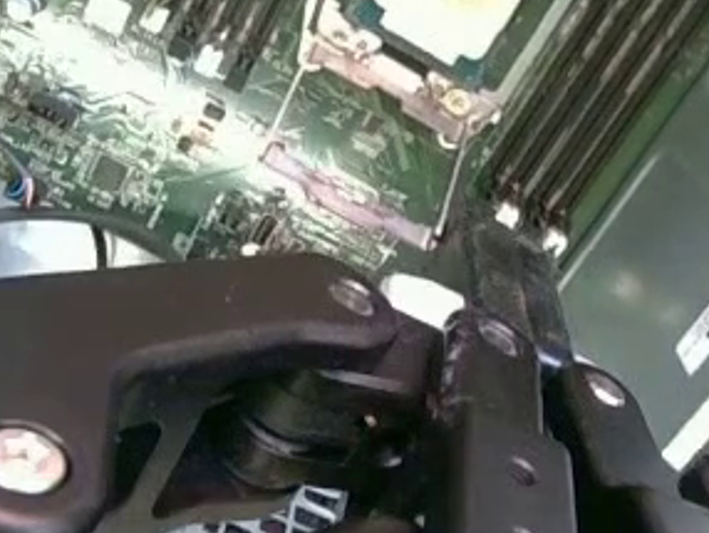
From the camera's point of view, which is nearer: the spot at (412,97) or the spot at (325,390)? The spot at (325,390).
Checking: how far is the spot at (1,268) from my camera right now? Round it. 40 cm.
How far does the camera sit from the spot at (43,112)? Round it. 36 cm.
Distance of the spot at (390,373) relative to the spot at (43,112)? Round it. 28 cm.
Give the 3D distance separating the spot at (412,97) and the spot at (325,390). Round it. 25 cm.
How far is the spot at (665,261) from where the picture was taken? Round it. 30 cm.
Give me the range from the camera to the spot at (390,373). Round it. 11 cm.
